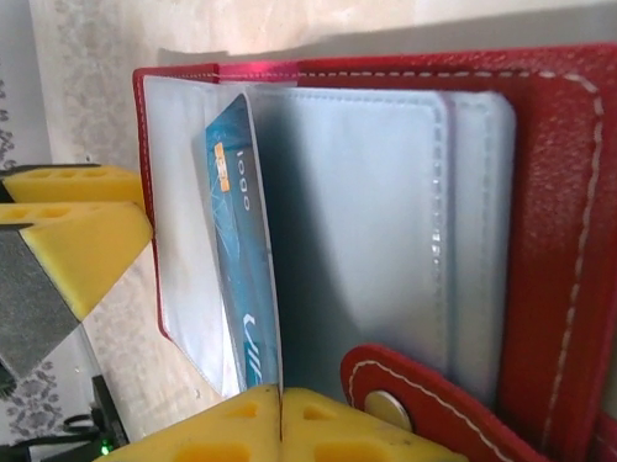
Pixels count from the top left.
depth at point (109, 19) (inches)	8.6
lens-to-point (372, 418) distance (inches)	3.0
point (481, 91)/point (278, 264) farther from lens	point (278, 264)
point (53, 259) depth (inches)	5.7
